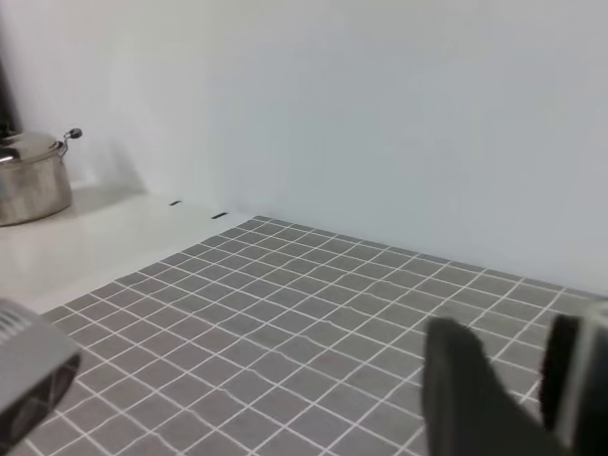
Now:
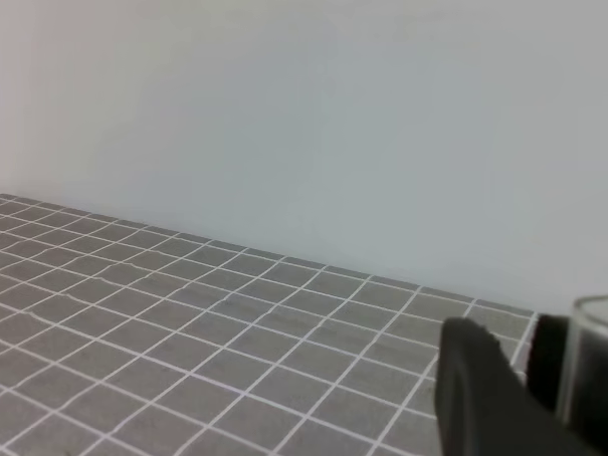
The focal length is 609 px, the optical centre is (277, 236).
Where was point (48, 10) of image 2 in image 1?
[312, 73]
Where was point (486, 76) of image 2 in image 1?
out of view
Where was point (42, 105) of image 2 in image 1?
[299, 147]
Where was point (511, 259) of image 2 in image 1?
out of view
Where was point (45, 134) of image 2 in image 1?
[300, 169]
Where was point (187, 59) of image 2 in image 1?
[436, 113]
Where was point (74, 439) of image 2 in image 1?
[404, 421]
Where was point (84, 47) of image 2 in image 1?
[342, 102]
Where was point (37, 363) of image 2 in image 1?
[351, 362]
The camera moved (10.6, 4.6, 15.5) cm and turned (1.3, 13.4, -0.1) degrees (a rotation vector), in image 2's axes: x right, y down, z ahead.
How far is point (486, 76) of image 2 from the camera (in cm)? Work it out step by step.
Same point in image 1: out of view, so can't triangulate
Depth ~ 48.1 cm
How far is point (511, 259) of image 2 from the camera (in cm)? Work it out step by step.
Same point in image 1: out of view, so can't triangulate
Depth ~ 51.8 cm
